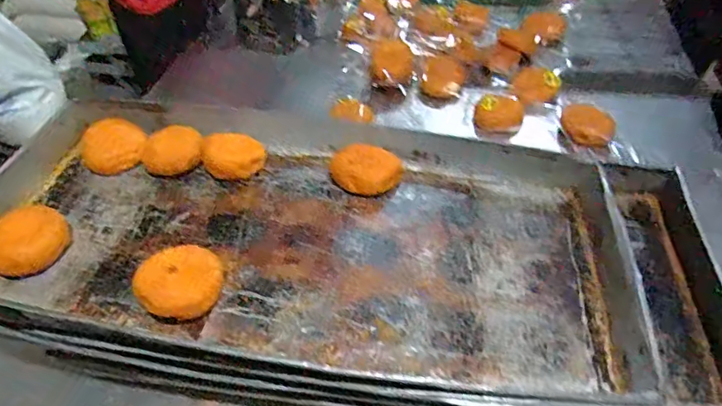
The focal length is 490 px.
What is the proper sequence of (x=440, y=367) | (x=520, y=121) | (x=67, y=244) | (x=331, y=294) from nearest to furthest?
(x=440, y=367) → (x=331, y=294) → (x=67, y=244) → (x=520, y=121)

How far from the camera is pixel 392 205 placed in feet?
2.385

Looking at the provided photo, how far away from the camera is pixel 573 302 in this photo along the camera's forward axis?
635 mm

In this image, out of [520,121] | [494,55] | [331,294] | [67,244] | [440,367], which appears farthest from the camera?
[494,55]

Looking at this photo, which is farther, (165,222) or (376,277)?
(165,222)

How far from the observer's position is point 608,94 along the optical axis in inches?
41.63

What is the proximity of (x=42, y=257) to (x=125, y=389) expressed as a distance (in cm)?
21.9

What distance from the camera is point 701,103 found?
3.333 feet

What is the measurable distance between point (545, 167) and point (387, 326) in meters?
0.404

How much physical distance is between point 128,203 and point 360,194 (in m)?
0.352

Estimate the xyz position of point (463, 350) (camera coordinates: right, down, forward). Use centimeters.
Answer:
(12.2, 17.5, 58.0)

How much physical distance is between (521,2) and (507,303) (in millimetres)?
1214

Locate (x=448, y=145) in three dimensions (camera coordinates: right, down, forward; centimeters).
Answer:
(14.5, -9.5, 80.9)

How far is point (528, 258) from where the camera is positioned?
0.689 m

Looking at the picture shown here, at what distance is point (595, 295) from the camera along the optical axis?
0.645 metres

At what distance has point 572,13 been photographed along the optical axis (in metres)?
1.327

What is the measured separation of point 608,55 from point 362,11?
0.647 metres

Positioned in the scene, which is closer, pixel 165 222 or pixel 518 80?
pixel 165 222

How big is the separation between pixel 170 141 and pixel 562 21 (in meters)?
1.099

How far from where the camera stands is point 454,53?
1153 millimetres

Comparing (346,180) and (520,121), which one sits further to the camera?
(520,121)

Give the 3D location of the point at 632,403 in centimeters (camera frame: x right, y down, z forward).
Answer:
(27.0, 20.0, 48.2)

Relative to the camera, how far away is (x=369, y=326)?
590 millimetres
